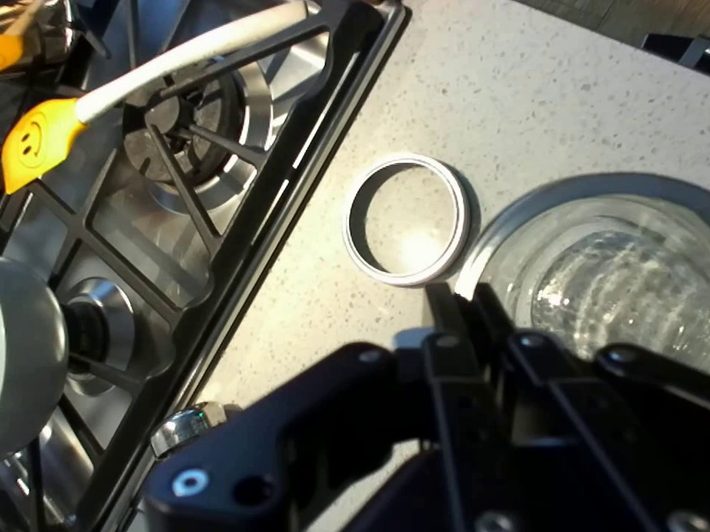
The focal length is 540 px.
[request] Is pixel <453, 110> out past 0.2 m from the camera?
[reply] Yes
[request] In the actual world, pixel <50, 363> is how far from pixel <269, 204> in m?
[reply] 0.211
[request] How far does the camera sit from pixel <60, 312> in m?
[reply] 0.439
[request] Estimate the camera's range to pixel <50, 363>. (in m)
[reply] 0.416
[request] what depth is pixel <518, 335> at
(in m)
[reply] 0.133
